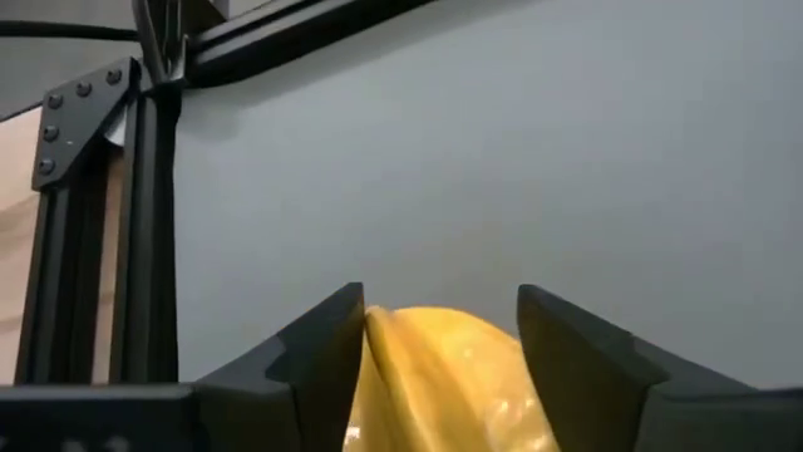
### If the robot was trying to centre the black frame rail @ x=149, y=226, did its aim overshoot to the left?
No

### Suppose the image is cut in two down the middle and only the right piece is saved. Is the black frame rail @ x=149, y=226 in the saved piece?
No

